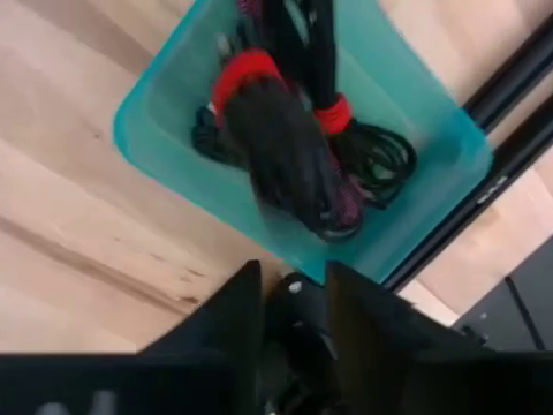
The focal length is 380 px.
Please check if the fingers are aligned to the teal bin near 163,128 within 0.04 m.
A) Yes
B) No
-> B
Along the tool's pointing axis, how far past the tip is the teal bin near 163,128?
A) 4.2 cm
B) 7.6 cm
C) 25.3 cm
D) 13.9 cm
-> D
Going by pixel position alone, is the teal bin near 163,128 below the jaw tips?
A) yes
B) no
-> B
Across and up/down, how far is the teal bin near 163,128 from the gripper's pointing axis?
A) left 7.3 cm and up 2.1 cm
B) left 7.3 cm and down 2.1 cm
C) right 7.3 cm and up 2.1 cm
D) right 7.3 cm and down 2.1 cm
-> A
